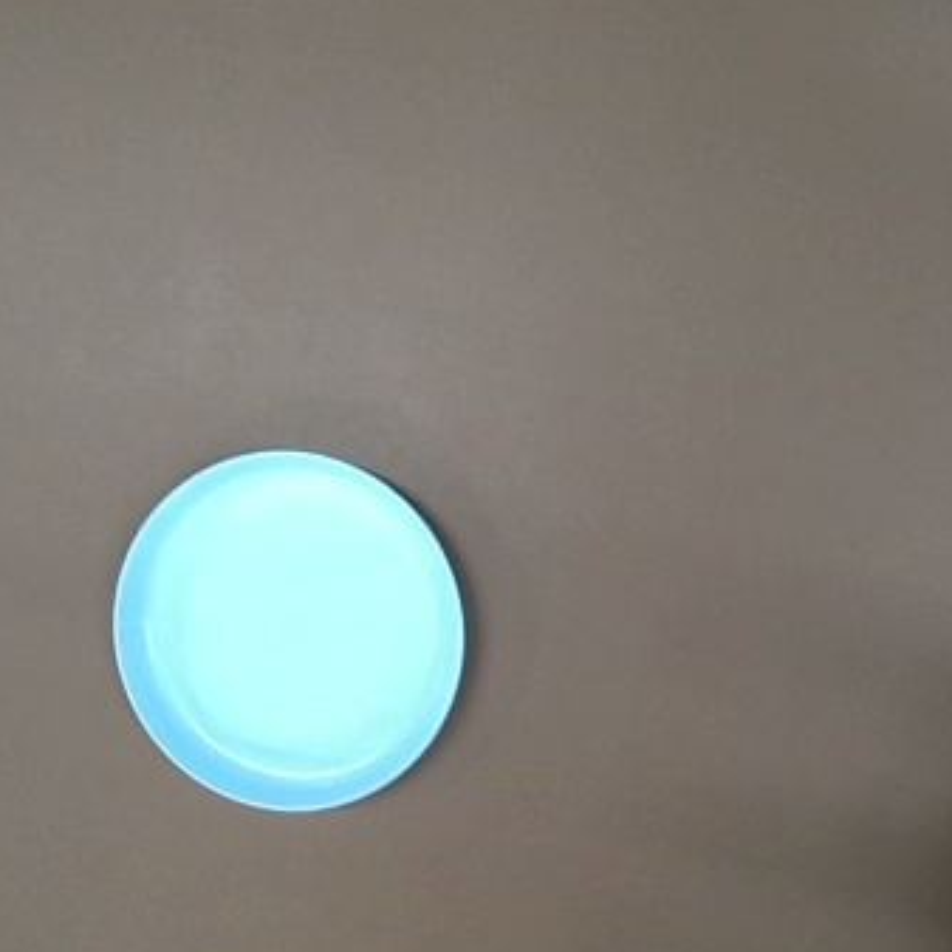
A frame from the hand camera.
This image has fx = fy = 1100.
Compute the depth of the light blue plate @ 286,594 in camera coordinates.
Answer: Roughly 57.1 centimeters from the viewpoint.
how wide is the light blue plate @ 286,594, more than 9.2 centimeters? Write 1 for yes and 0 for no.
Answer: 1
